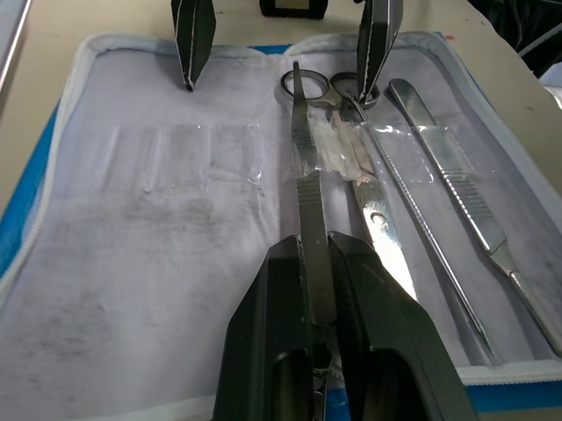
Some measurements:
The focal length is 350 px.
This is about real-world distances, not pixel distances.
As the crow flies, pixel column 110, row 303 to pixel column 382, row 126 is 11.5 cm.
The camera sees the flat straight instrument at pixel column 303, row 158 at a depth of 12.7 cm.
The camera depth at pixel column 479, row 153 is 12.7 cm.
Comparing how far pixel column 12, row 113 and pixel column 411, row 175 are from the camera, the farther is pixel column 12, row 113.
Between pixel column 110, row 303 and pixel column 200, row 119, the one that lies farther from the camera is pixel column 200, row 119.
